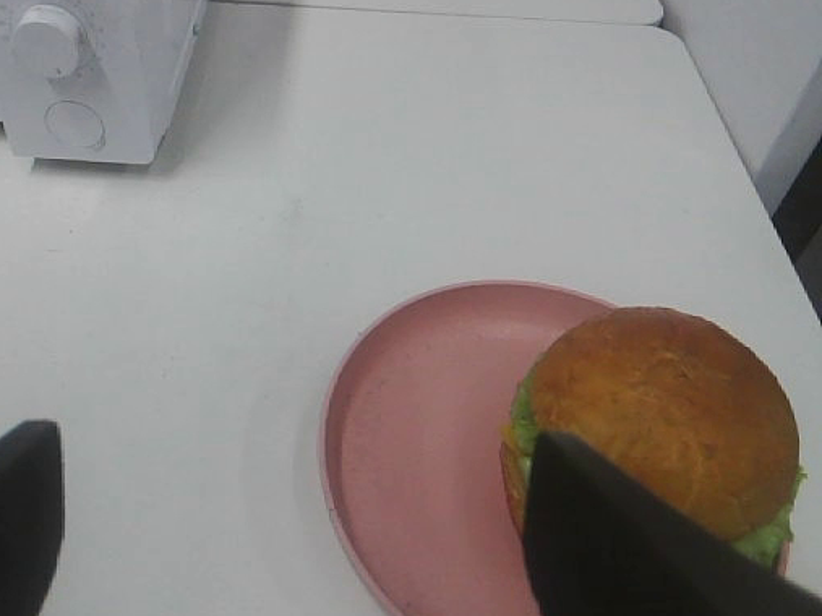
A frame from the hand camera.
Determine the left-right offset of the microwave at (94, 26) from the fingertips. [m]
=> Left: 0.11 m.
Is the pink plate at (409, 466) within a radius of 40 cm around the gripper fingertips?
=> Yes.
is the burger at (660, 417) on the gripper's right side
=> Yes.
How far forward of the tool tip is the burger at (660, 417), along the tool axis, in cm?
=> 16 cm.
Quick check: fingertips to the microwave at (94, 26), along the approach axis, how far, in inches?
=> 14 in.
